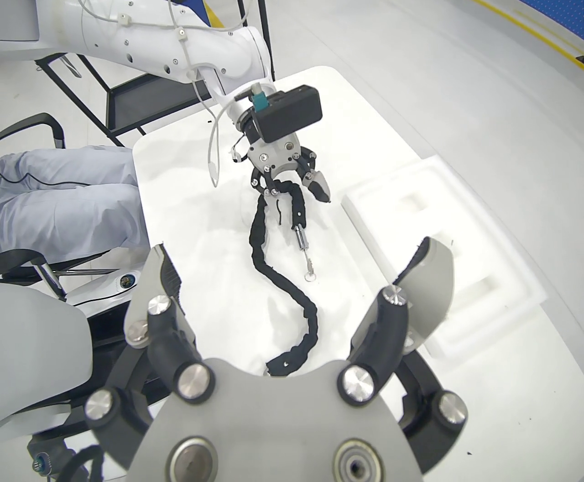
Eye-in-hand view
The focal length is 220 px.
Let me know the depth of the point at (271, 179).
About 0.317 meters
Let me know the depth of the point at (481, 181).
About 1.071 meters
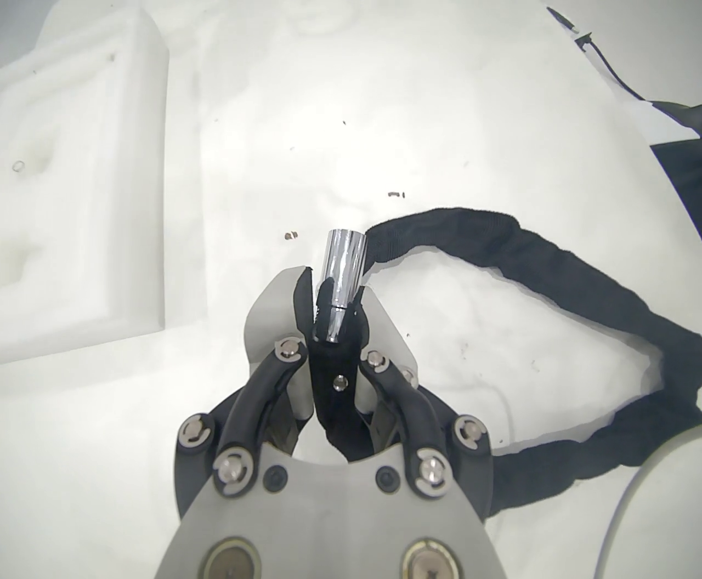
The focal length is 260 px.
Let me know the depth of the point at (164, 210).
About 0.203 meters
Let me know the depth of the point at (184, 76).
About 0.238 meters
